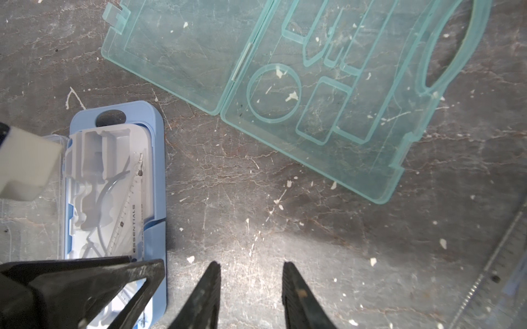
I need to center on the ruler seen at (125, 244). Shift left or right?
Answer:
Left
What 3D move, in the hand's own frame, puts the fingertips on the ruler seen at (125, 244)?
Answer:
Left: 11.8 cm, down: 4.8 cm, forward: 5.6 cm
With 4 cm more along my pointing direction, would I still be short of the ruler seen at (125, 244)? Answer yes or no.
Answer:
Yes
